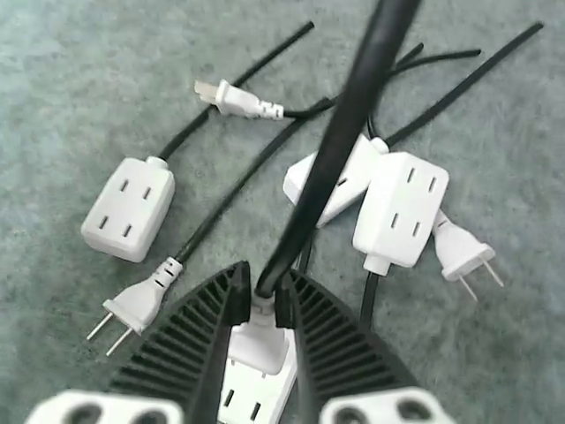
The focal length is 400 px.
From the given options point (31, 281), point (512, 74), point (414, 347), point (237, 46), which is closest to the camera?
point (414, 347)

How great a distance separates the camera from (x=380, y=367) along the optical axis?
0.09 metres

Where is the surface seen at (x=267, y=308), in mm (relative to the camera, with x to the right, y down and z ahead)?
(-8, 31, 126)

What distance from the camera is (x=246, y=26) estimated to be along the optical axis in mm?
272

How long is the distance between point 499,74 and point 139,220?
8.70 inches

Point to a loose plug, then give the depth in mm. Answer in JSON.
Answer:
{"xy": [134, 307], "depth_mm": 188}

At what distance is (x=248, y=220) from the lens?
0.21m

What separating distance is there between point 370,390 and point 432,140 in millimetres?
175

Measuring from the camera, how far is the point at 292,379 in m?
0.17

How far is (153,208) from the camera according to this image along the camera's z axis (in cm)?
20.0

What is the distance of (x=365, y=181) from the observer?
0.639 ft

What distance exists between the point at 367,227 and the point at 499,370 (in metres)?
0.09

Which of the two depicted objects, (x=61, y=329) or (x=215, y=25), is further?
(x=215, y=25)

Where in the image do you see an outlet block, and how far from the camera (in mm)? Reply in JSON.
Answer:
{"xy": [257, 389], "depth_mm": 163}

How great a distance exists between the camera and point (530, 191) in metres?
0.21

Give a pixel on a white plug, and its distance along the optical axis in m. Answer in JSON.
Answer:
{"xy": [262, 330], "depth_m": 0.128}

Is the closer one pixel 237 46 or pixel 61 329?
pixel 61 329

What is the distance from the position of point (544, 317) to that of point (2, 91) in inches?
13.67

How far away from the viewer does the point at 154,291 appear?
19.4cm

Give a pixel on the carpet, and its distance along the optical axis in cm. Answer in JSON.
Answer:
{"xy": [71, 71], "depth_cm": 26.9}

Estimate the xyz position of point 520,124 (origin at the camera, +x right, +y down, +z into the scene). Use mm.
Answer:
(129, -49, 225)
